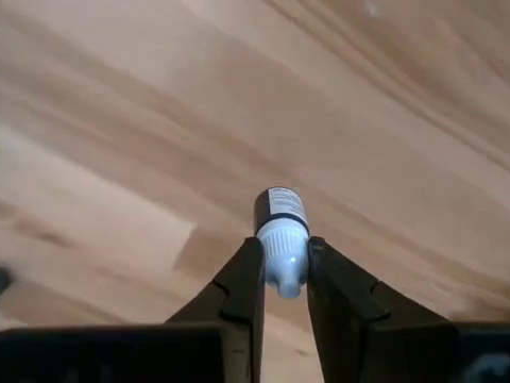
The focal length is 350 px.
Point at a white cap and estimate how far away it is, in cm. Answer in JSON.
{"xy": [283, 233], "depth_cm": 10.2}
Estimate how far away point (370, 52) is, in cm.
13.1
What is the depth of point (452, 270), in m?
0.175
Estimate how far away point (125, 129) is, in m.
0.154
